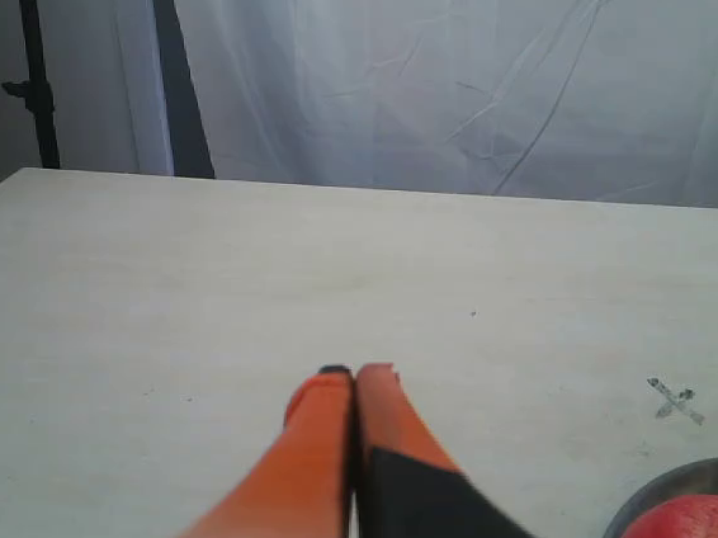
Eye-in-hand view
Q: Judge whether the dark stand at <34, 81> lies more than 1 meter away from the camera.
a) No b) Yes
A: a
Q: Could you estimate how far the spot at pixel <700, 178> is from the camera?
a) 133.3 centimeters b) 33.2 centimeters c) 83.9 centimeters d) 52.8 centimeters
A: c
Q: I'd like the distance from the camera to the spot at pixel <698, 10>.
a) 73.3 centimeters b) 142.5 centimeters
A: a
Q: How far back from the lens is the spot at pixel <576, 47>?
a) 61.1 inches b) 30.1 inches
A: b
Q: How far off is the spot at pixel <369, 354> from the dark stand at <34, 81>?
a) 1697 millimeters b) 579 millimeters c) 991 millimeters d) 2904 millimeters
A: b
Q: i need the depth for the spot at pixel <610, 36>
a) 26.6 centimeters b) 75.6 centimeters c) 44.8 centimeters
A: b
